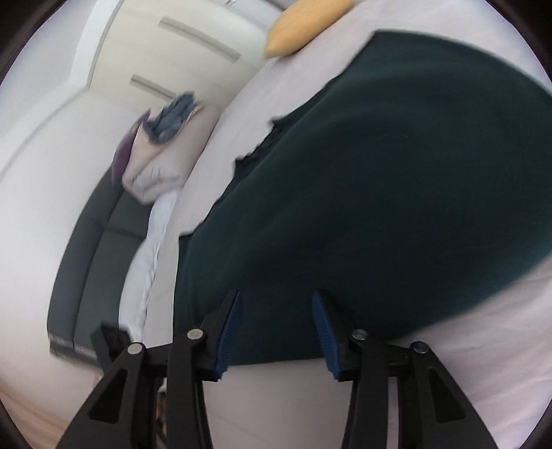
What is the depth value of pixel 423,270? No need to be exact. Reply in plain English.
Looking through the camera, pixel 423,270 is about 8 centimeters away.

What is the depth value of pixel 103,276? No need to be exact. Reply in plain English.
Looking through the camera, pixel 103,276 is about 103 centimeters away.

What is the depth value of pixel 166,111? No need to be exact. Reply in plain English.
Looking through the camera, pixel 166,111 is about 101 centimeters away.

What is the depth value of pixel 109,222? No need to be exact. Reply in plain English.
Looking through the camera, pixel 109,222 is about 117 centimeters away.

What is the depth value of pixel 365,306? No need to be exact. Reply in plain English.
Looking through the camera, pixel 365,306 is about 10 centimeters away.

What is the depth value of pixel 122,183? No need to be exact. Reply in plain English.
Looking through the camera, pixel 122,183 is about 119 centimeters away.

